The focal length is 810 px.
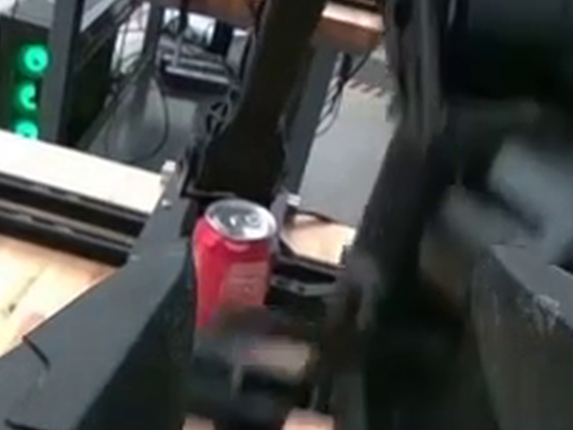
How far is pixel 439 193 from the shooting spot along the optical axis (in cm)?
27.0

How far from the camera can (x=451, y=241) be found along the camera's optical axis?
26.1 centimetres

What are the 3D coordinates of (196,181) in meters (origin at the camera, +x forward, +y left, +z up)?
(0.697, 0.078, 0.030)

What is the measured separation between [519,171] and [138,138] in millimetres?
2405

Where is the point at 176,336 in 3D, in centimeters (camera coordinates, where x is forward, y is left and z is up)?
(9.0, 1.2, -1.3)

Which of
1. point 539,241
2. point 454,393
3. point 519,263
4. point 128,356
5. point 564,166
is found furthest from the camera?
point 454,393

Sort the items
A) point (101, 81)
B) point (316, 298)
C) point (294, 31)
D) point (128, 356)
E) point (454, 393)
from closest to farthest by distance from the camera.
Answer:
point (128, 356) → point (454, 393) → point (294, 31) → point (316, 298) → point (101, 81)

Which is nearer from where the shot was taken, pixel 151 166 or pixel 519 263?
pixel 519 263

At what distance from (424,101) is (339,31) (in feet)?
4.601

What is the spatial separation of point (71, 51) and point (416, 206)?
174.3 cm

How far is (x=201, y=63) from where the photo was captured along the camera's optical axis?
2838 mm

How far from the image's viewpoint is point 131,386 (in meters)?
0.073

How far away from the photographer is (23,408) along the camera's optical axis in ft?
0.208

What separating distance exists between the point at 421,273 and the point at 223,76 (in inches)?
102.45

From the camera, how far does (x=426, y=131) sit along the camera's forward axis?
0.272 metres

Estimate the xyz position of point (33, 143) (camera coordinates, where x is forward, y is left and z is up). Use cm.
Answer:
(88.5, 27.9, 7.9)

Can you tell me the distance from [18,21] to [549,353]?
2.266 m

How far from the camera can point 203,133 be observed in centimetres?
69.3

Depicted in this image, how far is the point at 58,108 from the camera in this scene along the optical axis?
198.7cm

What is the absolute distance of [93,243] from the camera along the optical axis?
2.448 ft

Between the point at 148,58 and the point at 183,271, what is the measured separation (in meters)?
2.813

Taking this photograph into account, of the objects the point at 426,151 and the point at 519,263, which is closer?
the point at 519,263
